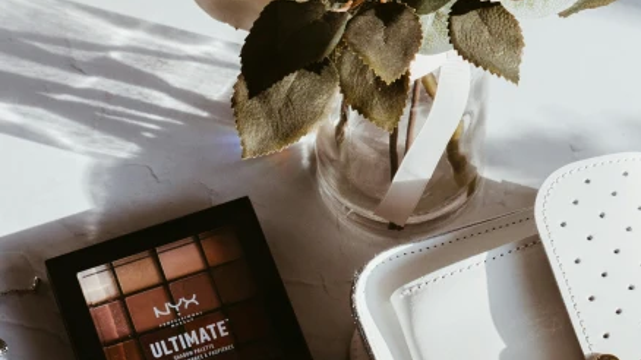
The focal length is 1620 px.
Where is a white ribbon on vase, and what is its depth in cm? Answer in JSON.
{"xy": [428, 135], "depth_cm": 77.9}
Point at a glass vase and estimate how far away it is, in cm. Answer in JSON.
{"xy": [387, 154], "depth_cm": 83.1}
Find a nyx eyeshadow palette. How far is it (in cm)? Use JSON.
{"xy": [182, 322], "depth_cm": 82.2}
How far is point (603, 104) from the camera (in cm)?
90.6
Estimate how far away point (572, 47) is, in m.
0.916
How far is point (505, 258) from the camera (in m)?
0.764
